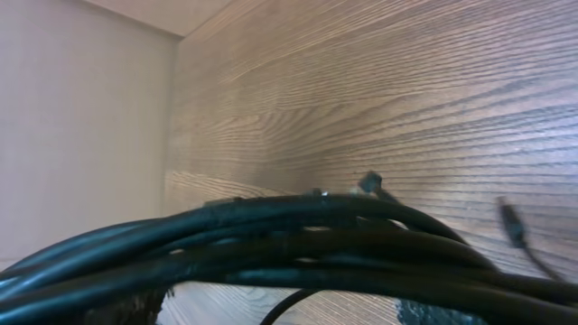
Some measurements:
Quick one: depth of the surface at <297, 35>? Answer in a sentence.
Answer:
From the viewpoint of this photo, the surface at <297, 35> is 0.451 m away.
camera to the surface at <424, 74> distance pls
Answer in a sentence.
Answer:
The camera is separated from the surface at <424, 74> by 0.293 m.
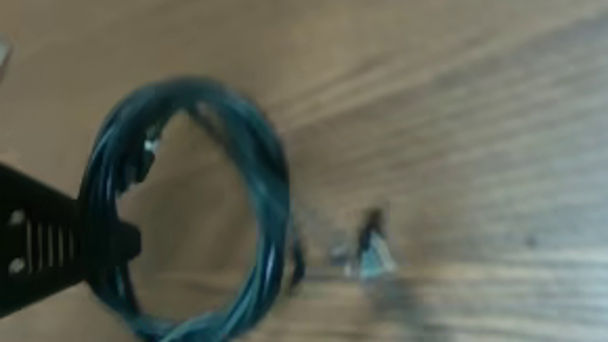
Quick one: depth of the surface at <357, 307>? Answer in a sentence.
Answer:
From the viewpoint of this photo, the surface at <357, 307> is 0.386 m away.
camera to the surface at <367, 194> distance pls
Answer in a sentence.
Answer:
The camera is separated from the surface at <367, 194> by 0.396 m.
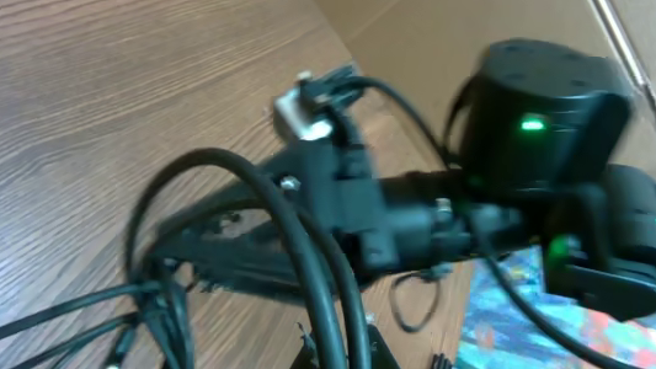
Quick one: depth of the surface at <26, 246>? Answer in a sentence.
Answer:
From the viewpoint of this photo, the surface at <26, 246> is 0.353 m away.
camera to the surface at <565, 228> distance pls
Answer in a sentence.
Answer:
The camera is separated from the surface at <565, 228> by 0.211 m.
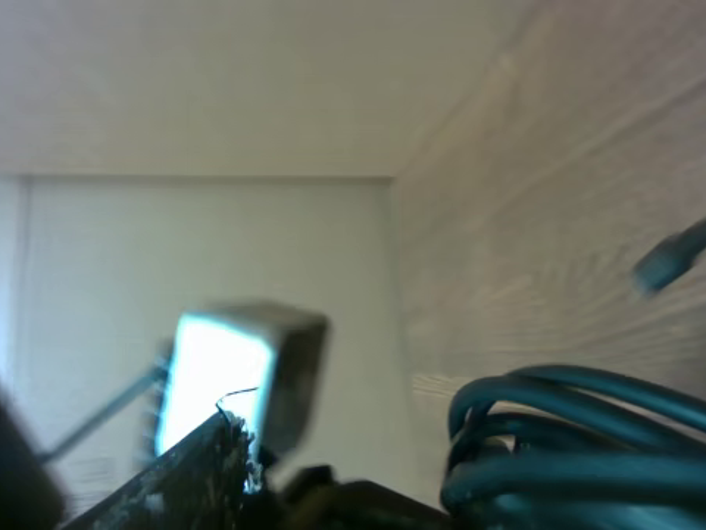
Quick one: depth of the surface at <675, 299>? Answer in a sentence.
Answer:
From the viewpoint of this photo, the surface at <675, 299> is 0.328 m away.
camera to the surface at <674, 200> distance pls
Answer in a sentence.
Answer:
The camera is separated from the surface at <674, 200> by 0.324 m.
